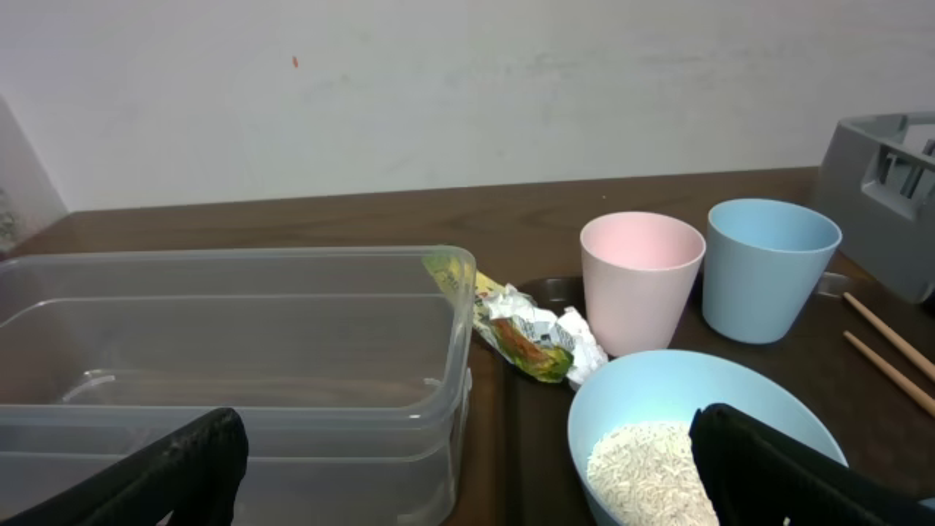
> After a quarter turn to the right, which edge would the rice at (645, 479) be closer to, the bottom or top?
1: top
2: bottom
2
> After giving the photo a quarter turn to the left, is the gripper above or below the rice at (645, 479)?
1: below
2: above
1
